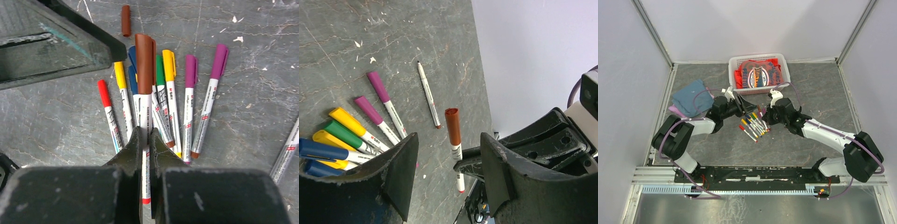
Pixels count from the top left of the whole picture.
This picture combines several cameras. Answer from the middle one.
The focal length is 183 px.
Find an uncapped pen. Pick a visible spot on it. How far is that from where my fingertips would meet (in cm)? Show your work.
Where the fingertips would meet: pixel (448, 135), depth ≈ 14.9 cm
Uncapped pen: pixel (428, 94), depth ≈ 32.9 cm
Forward = object depth - fingertip depth = 32.9 - 14.9 = 18.0 cm
Right of the fingertips ≈ -3.9 cm
Down from the fingertips ≈ -5.0 cm
Distance = √(forward² + right² + down²) = √(18.0² + (-3.9)² + (-5.0)²) = 19.1 cm
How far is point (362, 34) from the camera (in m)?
0.223
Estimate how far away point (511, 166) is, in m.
0.079
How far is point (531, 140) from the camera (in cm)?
19.1
